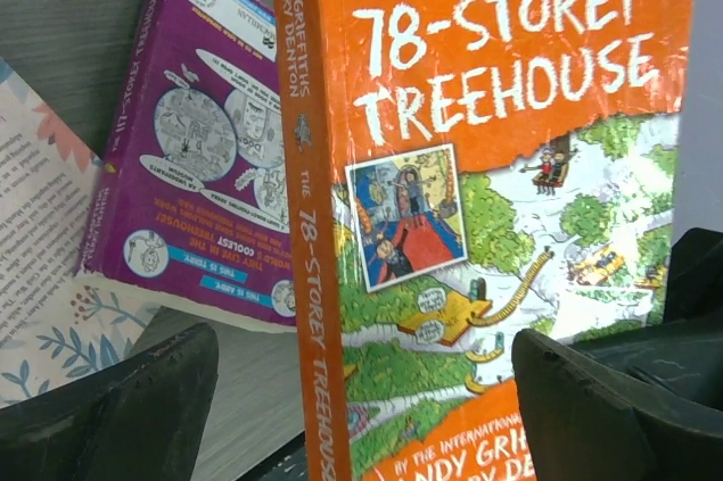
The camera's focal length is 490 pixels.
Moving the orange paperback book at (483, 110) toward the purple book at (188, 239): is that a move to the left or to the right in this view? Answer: left
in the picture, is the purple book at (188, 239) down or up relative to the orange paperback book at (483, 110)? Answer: down
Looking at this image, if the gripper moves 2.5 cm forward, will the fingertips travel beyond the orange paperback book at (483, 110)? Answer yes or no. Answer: no
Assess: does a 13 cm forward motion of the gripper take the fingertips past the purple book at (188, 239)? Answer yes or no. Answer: yes
